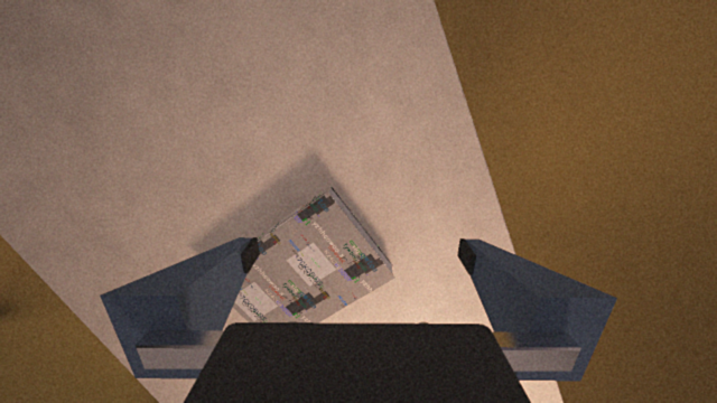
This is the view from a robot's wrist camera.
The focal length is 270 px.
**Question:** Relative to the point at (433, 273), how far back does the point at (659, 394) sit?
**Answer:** Relative to the camera, the point at (659, 394) is deeper than the point at (433, 273) by 102 cm.

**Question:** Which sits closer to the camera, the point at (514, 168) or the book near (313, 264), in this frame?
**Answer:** Of the point at (514, 168) and the book near (313, 264), the shallower in depth is the book near (313, 264).

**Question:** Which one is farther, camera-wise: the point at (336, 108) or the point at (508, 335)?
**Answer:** Between the point at (508, 335) and the point at (336, 108), the one that lies farther from the camera is the point at (336, 108).

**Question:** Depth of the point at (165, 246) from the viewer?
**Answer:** The distance between the lens and the point at (165, 246) is 40 cm.

